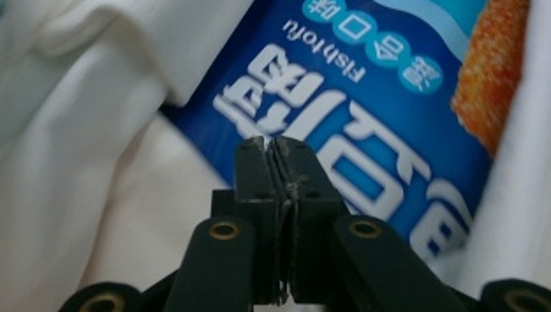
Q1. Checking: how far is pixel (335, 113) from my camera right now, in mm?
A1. ~148 mm

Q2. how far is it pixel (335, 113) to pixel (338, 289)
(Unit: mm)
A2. ~88 mm

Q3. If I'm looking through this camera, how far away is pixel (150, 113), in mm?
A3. ~141 mm

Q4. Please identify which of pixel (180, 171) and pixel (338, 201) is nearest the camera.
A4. pixel (338, 201)

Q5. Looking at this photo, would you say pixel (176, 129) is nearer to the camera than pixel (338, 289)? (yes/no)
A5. no

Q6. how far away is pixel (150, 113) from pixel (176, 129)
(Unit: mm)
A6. ~12 mm

